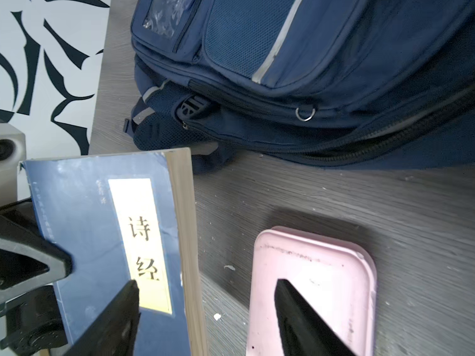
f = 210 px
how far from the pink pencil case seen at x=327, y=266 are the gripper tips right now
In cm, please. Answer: 10.5 centimetres away.
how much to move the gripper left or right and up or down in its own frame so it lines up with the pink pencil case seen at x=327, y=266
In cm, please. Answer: Move 8.4 centimetres right and 4.2 centimetres down.
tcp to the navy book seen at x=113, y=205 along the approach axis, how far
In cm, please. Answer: 5.0 centimetres along the approach axis.
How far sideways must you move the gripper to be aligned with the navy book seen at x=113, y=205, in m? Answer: 0.066 metres left, roughly.
